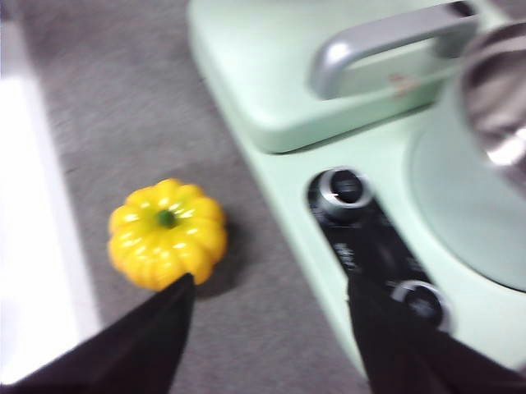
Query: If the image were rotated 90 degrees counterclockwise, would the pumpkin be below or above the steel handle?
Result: below
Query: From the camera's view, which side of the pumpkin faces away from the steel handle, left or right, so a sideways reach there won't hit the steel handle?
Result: left
